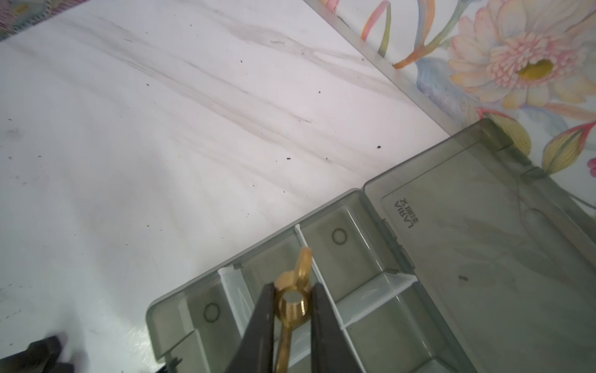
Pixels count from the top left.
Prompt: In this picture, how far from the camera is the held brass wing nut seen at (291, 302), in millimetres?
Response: 80 millimetres

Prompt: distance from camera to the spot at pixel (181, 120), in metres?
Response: 0.261 metres

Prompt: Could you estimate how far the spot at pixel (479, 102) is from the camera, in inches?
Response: 9.7 inches

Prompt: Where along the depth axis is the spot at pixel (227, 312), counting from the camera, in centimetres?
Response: 19.5 centimetres

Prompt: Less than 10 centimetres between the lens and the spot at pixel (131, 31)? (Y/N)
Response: N

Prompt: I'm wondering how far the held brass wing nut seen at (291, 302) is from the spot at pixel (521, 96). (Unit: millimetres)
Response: 299 millimetres

